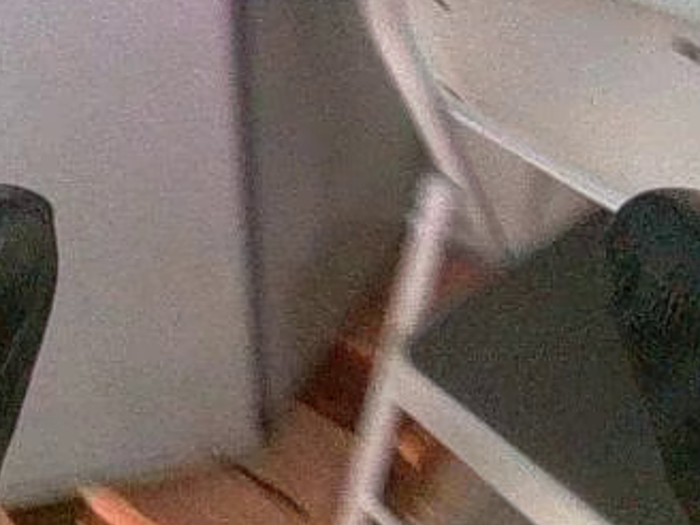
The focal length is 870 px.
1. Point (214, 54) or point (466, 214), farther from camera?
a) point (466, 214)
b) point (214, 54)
a
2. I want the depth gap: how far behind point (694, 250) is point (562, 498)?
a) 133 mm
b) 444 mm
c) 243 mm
b
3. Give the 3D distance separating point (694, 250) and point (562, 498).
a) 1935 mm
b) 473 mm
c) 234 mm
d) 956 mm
b
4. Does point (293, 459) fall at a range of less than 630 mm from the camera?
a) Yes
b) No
b
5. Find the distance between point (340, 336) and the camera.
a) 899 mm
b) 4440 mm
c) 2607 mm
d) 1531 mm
a
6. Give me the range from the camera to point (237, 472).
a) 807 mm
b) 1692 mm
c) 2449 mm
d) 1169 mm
a
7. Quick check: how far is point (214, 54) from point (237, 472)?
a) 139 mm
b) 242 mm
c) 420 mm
c
